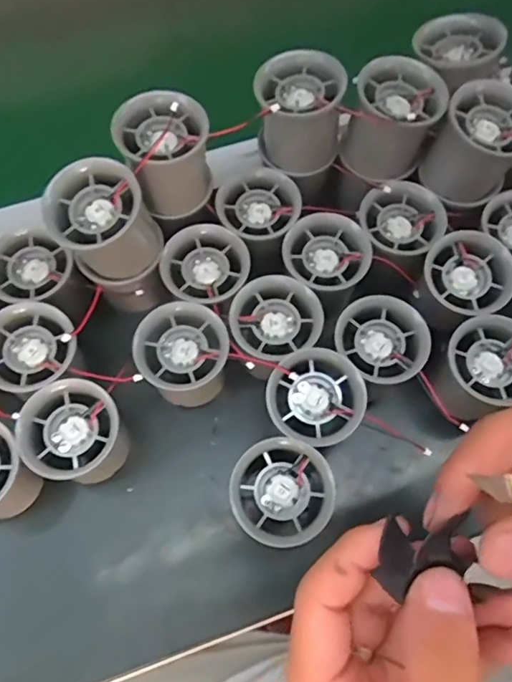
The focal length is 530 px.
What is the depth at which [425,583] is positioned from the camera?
17.8 centimetres

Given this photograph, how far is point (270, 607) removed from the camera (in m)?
0.32

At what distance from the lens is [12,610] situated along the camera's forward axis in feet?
1.04

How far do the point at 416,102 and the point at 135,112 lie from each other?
0.576ft

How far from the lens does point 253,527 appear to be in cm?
28.4

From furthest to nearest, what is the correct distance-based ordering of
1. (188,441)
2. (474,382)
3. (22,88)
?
(22,88) > (188,441) > (474,382)

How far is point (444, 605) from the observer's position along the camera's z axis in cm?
17.3

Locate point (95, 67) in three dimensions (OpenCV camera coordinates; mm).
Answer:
(-268, -457, 887)

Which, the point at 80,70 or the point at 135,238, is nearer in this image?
the point at 135,238

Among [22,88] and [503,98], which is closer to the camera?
[503,98]

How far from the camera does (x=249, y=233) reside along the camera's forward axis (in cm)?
35.6

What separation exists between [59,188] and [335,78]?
7.16 inches

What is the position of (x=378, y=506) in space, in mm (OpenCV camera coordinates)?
(80, 107, 344)

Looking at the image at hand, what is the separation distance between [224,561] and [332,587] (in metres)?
0.16

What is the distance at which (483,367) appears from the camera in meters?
0.33

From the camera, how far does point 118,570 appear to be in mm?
329

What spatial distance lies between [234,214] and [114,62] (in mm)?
682

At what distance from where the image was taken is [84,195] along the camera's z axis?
0.30 m

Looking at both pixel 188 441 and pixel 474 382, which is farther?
pixel 188 441

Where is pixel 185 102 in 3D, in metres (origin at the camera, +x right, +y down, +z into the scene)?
(-0.043, -0.144, 0.321)

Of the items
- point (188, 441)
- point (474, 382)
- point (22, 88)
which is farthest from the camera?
point (22, 88)

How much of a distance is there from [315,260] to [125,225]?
0.414 ft

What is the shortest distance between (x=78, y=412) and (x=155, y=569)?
110 mm
